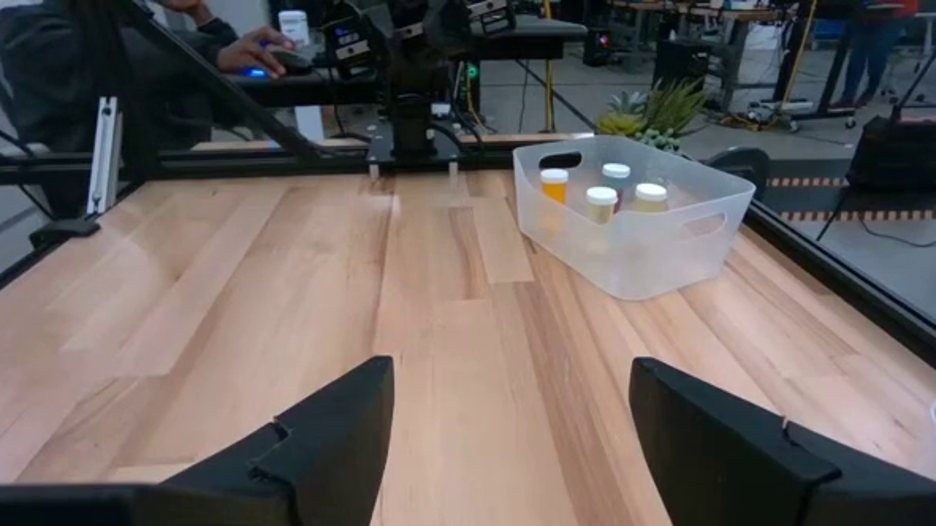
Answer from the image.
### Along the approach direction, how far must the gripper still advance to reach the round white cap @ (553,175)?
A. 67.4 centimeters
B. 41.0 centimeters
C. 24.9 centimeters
B

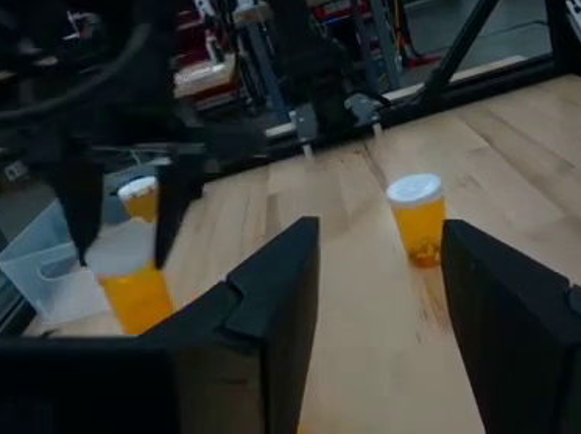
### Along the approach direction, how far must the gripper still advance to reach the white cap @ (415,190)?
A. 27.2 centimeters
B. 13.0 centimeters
A

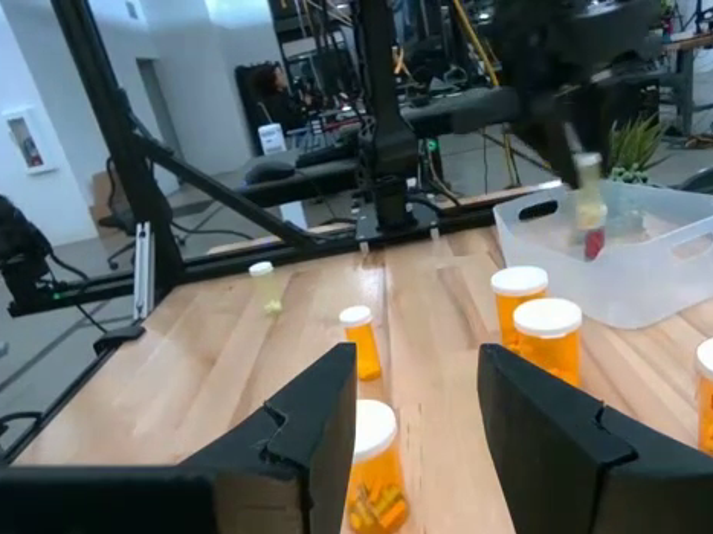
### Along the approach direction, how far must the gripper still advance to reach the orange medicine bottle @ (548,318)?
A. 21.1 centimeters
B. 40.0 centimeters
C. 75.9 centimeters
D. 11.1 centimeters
A

